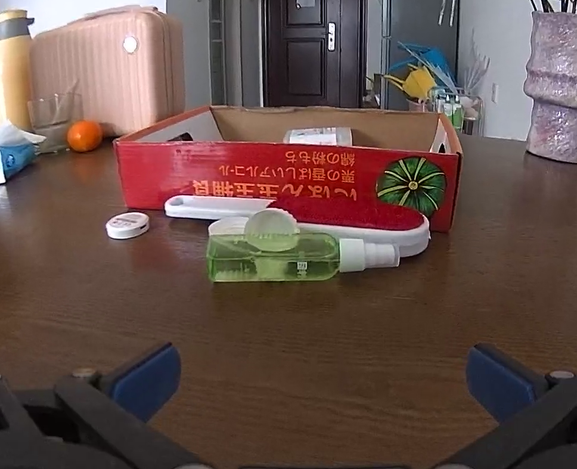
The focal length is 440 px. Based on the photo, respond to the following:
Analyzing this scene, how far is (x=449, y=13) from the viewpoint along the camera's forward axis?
8.855 feet

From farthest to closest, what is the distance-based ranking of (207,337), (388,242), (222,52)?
(222,52)
(388,242)
(207,337)

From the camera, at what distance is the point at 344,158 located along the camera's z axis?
1.171 feet

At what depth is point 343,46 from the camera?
4541mm

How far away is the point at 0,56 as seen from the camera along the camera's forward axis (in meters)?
0.75

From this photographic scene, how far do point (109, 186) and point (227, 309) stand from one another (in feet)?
1.05

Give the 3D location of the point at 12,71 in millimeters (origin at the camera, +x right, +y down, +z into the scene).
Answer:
(-596, -347, 769)

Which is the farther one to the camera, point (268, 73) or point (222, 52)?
point (268, 73)

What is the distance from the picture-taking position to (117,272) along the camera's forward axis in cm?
31.9

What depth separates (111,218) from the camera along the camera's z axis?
0.42 m

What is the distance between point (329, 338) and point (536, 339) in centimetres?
12.2

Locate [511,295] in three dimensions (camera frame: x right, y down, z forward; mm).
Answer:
(148, 41, 268)

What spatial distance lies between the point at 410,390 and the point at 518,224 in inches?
9.86

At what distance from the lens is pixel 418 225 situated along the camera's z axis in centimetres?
31.8

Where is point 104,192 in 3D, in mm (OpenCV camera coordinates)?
(-219, -50, 494)

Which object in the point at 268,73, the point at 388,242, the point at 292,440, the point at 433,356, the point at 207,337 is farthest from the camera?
the point at 268,73

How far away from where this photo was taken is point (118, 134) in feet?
2.51

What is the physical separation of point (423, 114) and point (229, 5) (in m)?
4.03

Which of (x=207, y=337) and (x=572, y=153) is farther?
(x=572, y=153)

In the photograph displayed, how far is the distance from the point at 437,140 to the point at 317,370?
0.37m

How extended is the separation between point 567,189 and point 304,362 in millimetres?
436

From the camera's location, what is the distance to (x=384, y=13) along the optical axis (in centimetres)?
282.2

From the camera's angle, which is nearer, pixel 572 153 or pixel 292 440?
pixel 292 440
